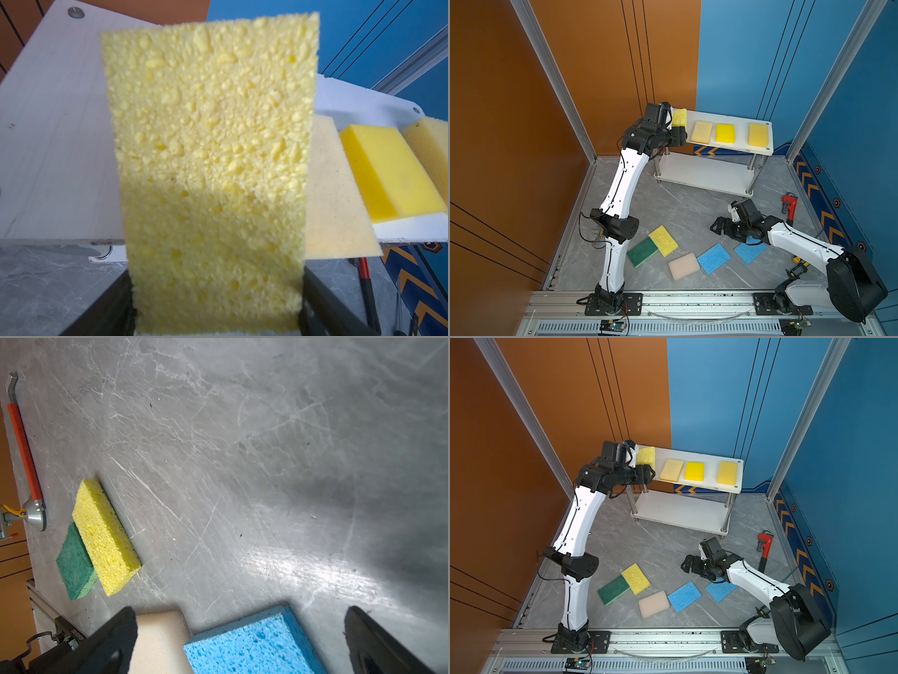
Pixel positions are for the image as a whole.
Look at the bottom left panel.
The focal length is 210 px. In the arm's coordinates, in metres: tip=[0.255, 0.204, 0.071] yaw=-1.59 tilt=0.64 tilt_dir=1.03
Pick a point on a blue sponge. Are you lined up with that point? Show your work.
Blue sponge: pixel (255, 654)
Where the gripper would land if lowered vertically: (290, 564)
Gap right in the image ≈ -0.019 m
Gap up in the image ≈ -0.064 m
Image right, in the arm's axes = (cos(yaw), sin(yaw)) = (cos(-1.59), sin(-1.59)) = (-0.019, -1.000)
Image up, in the arm's axes = (-sin(yaw), cos(yaw)) = (1.000, -0.019)
Move = gap right * image right + gap up * image up = -0.019 * (-0.019, -1.000) + (-0.064) * (1.000, -0.019) = (-0.064, 0.020) m
Target = tip + move = (0.255, 0.204) + (-0.064, 0.020) = (0.191, 0.224) m
Length of the move = sqrt((-0.064)^2 + 0.020^2) = 0.067 m
Lined up (within 0.02 m)? 0.067 >= 0.02, so no
